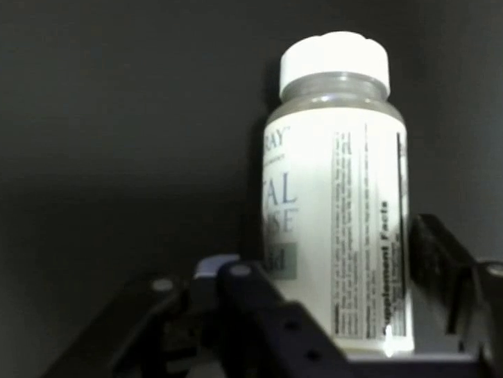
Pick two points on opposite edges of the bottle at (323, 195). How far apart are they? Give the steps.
Actual size ≈ 4.7 cm
Endpoints: (262, 198), (407, 192)
Size in the image = √((407 - 262)² + (198 - 192)²) = 145 px
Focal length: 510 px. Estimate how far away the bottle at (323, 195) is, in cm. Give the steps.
Distance = focal length · actual size / size in the image = 510 · 4.7 / 145 = 16.5 cm
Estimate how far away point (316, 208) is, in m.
0.15
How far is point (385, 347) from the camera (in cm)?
15.0
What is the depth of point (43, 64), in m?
0.20
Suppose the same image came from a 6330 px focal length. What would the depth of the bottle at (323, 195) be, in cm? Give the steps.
Distance = focal length · actual size / size in the image = 6330 · 4.7 / 145 = 205.2 cm
